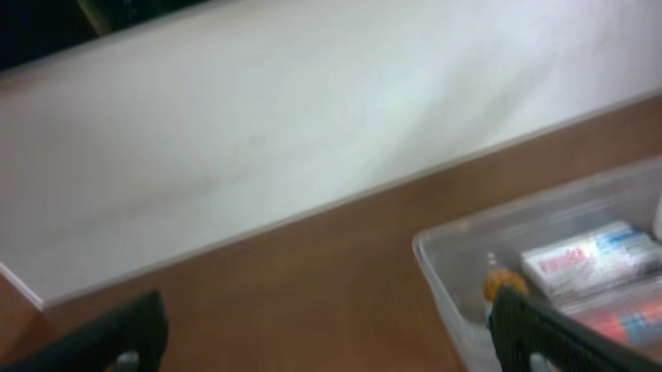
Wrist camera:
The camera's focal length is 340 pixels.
Q1. quick q: the spot at 322,288 under 300 millimeters from the cam? Reply YES or NO.
A1. NO

Q2. quick q: the spot at 554,129 under 1000 millimeters from the cam? Reply YES or NO.
A2. YES

Q3. quick q: the spot at 439,163 under 430 millimeters from the cam? Reply YES or NO.
A3. NO

Q4. quick q: the spot at 547,66 under 400 millimeters from the cam? Reply YES or NO.
A4. NO

Q5. quick q: the spot at 609,153 under 900 millimeters from the cam? Reply YES or NO.
A5. YES

Q6. quick q: the spot at 94,19 under 1000 millimeters from the cam? Reply YES or NO.
A6. YES

Q7. Give me the range from the camera to the spot at 132,153. Roughly is fine.
A7. Approx. 572 millimeters

